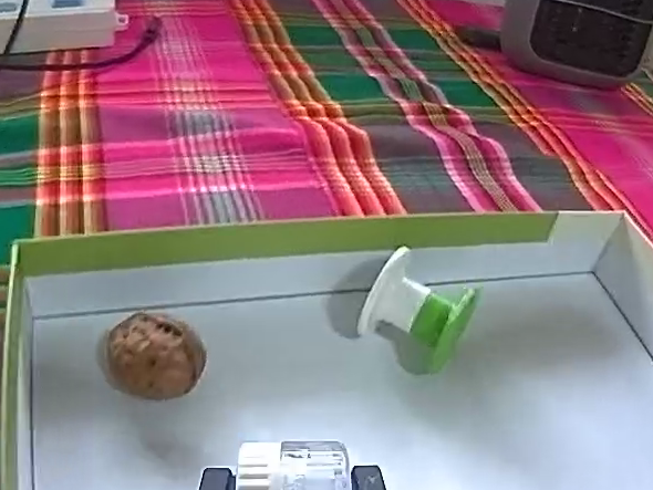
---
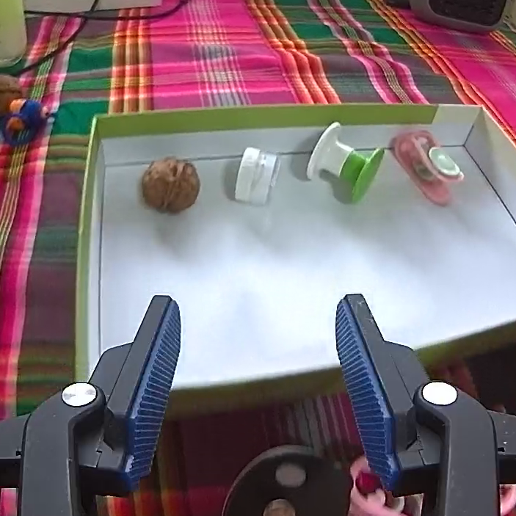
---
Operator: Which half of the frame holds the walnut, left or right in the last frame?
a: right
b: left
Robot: b
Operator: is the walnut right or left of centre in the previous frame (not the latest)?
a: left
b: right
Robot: a
